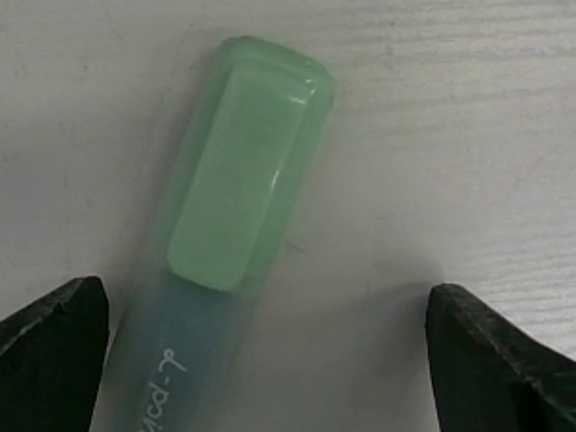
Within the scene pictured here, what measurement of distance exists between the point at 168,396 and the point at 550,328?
0.078 meters

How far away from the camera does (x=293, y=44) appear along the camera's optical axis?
0.477 feet

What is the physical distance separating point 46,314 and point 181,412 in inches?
1.52

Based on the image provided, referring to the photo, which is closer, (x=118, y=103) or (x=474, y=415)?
(x=474, y=415)

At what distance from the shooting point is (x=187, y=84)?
0.146 meters

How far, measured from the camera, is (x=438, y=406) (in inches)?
5.40

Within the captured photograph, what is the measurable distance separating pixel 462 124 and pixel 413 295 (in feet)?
0.116

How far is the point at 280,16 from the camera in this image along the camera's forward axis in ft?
0.475

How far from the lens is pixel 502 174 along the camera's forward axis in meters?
0.148

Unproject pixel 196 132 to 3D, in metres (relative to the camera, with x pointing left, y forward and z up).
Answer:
(0.017, 0.137, 0.015)

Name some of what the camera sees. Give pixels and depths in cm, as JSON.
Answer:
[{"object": "mint-green highlighter", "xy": [215, 252], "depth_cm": 13.8}]

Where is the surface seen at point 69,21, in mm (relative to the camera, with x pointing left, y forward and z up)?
(43, 145, 38)

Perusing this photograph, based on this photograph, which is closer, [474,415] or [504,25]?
[474,415]

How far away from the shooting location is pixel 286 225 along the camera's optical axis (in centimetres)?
14.6

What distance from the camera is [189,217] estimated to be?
0.137 m

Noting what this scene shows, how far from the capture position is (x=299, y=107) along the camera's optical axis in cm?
13.8

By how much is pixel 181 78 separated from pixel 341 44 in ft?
0.104
